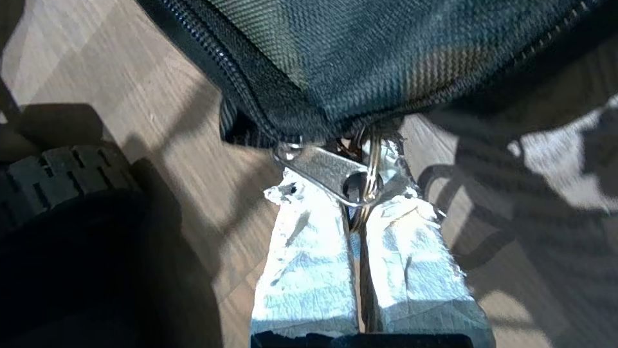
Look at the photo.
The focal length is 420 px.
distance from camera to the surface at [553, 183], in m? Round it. 0.23m
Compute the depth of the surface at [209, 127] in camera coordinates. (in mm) 363mm
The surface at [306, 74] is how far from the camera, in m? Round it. 0.11m
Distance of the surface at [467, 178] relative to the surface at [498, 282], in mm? 66mm
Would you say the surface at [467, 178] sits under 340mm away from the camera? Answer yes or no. yes
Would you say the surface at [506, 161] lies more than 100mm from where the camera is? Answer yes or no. yes
